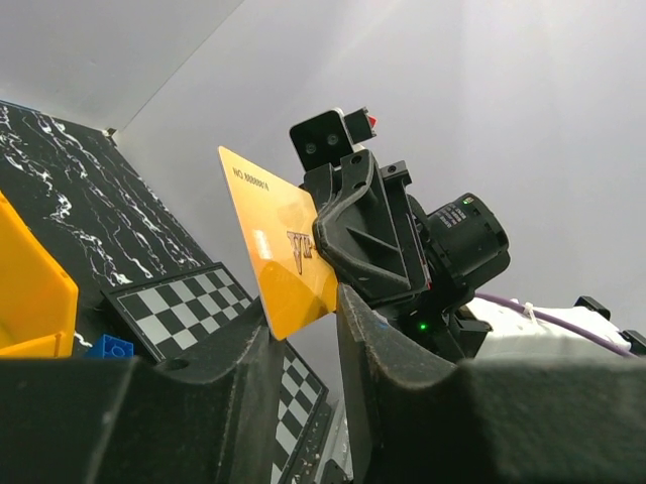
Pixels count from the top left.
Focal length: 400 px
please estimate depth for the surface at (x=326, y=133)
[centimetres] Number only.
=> 29.5
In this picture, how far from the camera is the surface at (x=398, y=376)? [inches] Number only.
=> 2.5
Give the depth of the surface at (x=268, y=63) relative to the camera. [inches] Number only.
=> 30.9
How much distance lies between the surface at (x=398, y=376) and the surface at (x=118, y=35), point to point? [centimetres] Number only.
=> 80.5
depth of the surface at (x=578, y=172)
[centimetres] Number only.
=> 64.0
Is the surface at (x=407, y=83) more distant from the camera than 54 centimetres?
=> yes
